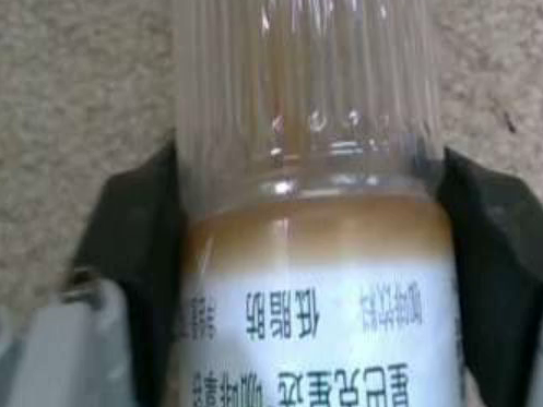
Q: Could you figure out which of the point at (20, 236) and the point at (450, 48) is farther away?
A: The point at (450, 48).
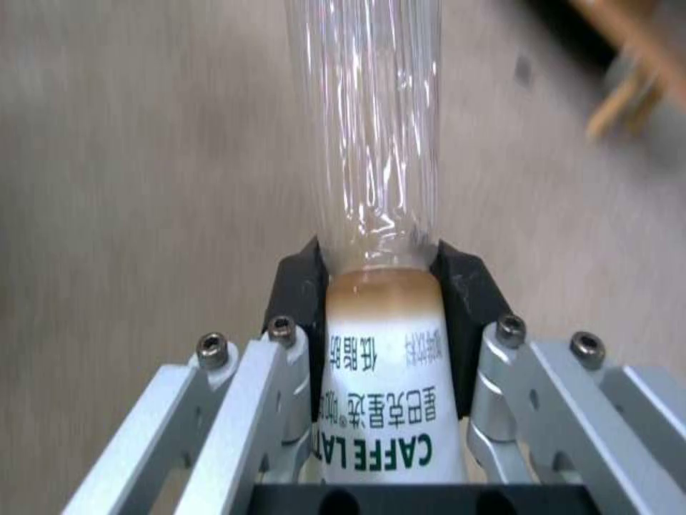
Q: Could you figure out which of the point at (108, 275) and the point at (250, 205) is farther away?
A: The point at (250, 205).
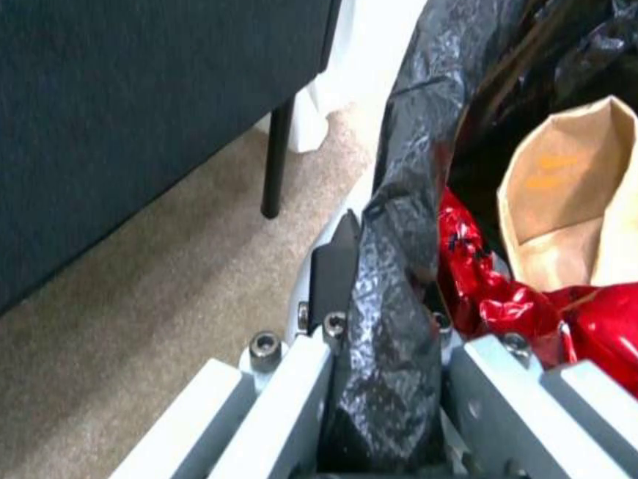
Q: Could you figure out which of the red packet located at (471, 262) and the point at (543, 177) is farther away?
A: The point at (543, 177).
